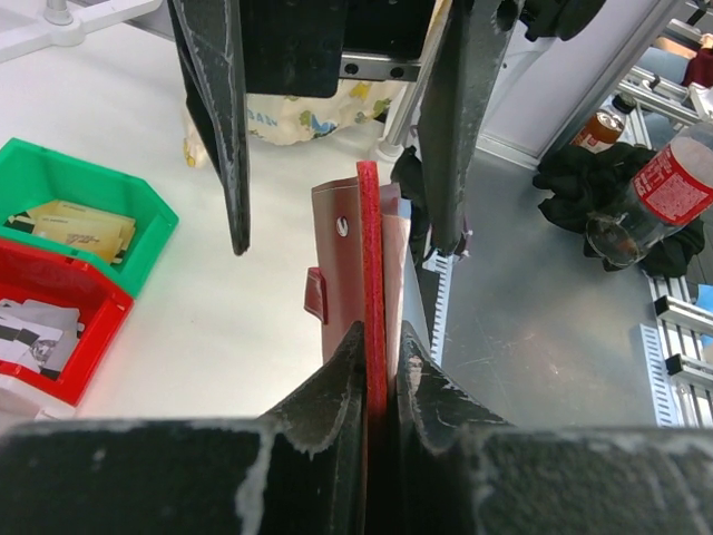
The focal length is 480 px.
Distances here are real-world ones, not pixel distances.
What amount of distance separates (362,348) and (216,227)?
556 mm

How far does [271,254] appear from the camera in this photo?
2.093 ft

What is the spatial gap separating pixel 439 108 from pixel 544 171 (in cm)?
78.4

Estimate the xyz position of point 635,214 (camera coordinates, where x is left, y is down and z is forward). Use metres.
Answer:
(-0.445, -0.084, 0.737)

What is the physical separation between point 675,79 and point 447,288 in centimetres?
122.5

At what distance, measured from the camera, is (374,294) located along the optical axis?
0.380 ft

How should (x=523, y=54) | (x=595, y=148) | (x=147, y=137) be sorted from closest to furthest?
1. (x=523, y=54)
2. (x=147, y=137)
3. (x=595, y=148)

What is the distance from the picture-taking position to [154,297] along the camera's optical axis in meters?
0.563

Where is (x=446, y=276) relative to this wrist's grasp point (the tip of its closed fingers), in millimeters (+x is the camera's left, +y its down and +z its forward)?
(-124, -5, 549)

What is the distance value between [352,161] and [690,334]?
25.23 inches

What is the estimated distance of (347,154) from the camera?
2.572 feet

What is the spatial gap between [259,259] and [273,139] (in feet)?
0.600

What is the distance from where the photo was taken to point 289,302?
607mm

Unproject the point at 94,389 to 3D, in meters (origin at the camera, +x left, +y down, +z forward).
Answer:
(0.260, 0.122, 0.493)

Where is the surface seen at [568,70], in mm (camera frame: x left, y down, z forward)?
(-358, -332, 789)

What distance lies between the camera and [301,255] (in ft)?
2.134

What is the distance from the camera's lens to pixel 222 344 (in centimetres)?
55.5

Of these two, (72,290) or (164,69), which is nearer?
(72,290)

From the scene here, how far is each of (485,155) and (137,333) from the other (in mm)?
659

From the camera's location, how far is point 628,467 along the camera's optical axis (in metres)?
0.031

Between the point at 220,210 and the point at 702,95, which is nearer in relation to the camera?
the point at 220,210

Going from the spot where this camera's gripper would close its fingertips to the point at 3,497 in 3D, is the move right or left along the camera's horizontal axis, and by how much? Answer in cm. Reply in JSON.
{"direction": "left", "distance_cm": 3.1}

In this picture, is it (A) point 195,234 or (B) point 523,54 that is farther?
(A) point 195,234

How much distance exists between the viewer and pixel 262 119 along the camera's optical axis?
2.121 feet

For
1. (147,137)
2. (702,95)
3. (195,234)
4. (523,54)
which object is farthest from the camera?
(702,95)

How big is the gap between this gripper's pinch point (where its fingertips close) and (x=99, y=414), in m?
0.439

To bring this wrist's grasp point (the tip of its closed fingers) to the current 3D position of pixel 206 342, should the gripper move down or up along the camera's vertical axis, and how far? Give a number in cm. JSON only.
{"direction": "down", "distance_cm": 6.5}
